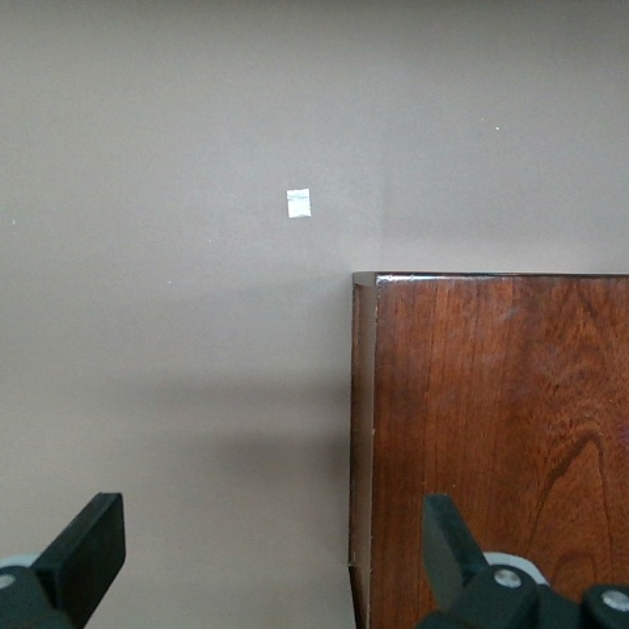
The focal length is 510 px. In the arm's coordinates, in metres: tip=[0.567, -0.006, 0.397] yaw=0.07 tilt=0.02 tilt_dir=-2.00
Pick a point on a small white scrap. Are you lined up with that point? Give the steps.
Small white scrap: at (298, 197)
Spot straight below the gripper: (302, 336)
Error right in the image ~ -0.001 m
Error up in the image ~ 0.152 m
Image right, in the arm's axes = (cos(yaw), sin(yaw)) = (cos(0.07), sin(0.07)) = (0.998, 0.070)
Image up, in the arm's axes = (-sin(yaw), cos(yaw)) = (-0.070, 0.998)
Move = error right * image right + error up * image up = -0.001 * (0.998, 0.070) + 0.152 * (-0.070, 0.998) = (-0.012, 0.152) m
Target = tip + move = (0.567, -0.006) + (-0.012, 0.152) = (0.555, 0.146) m
Distance to move = sqrt((-0.012)**2 + 0.152**2) = 0.152 m
Lined up (within 0.02 m)? 0.152 >= 0.02, so no
